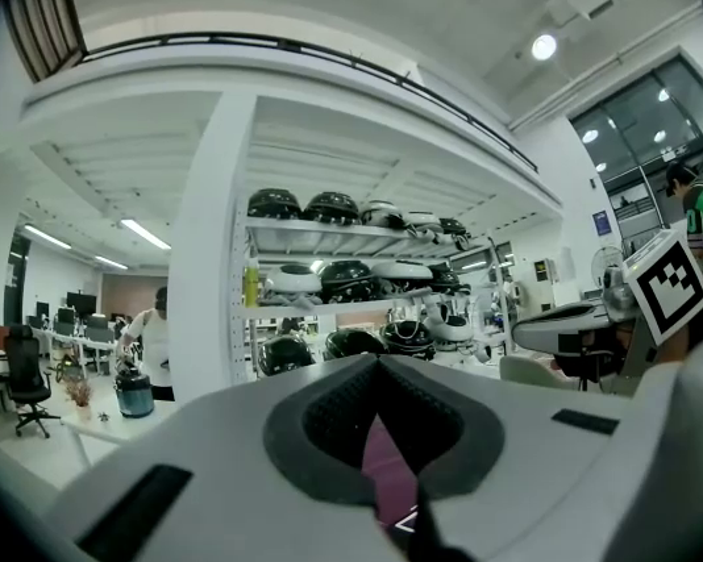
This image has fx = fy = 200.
Distance of pixel x=303, y=120 from the lens?
It's about 1.07 m away.
closer to camera: pixel x=244, y=269 or pixel x=523, y=112?
Pixel x=244, y=269 is closer.
Estimate, in the real 3D scene, the distance from pixel x=262, y=169 to pixel x=523, y=112.
Best guess: 5.61 m.
Given 2 m, is pixel x=506, y=102 nearer the camera than that? Write 1 for yes and 0 for no.
0
Estimate the distance between the camera and pixel x=249, y=157.
Pixel x=249, y=157 sits about 1.66 m away.
what depth is pixel x=357, y=162 at
About 1.88 m from the camera.
I'd like to know the distance between pixel x=506, y=102 and pixel x=249, y=157.
5.85 m or so.
I need to know: is pixel x=262, y=169 over 0.9 m from the camera? Write 1 for yes and 0 for no.
1
